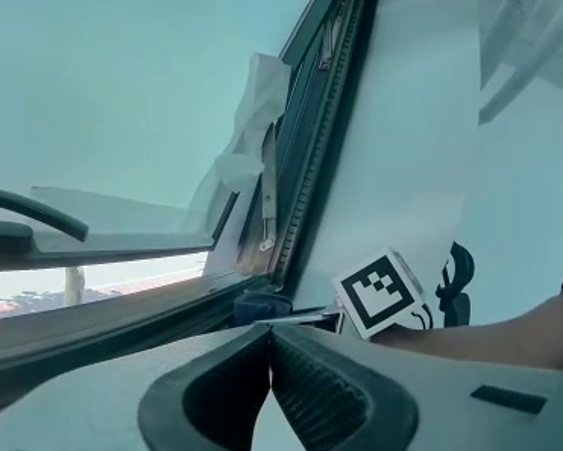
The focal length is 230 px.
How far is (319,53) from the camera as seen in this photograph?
0.426 m

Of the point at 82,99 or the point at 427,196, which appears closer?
the point at 82,99

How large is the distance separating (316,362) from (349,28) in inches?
23.10

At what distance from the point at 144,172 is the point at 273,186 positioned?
23.9cm

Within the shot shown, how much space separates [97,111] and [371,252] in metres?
0.478

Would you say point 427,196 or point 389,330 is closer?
point 389,330

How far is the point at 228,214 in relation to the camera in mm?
464

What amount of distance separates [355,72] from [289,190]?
0.300 metres

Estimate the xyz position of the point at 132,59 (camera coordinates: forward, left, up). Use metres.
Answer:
(0.199, 0.172, 0.194)

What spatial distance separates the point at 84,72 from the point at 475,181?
1.983 feet

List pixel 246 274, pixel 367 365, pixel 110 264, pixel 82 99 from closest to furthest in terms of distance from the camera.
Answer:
pixel 367 365 < pixel 82 99 < pixel 110 264 < pixel 246 274

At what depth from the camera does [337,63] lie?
39.9 cm

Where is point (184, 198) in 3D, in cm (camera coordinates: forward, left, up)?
(39.6, 17.8, 4.9)

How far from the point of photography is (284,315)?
0.275 meters

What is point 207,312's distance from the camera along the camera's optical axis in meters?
0.254

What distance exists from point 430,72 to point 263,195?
442mm

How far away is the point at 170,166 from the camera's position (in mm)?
334

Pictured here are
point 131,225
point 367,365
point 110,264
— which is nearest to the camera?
point 367,365

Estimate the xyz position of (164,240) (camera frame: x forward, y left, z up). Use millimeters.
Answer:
(373, 204, -28)

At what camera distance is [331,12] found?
405mm

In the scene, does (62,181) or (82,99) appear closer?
(82,99)

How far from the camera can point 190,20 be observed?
0.745 ft

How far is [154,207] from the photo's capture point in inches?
13.53
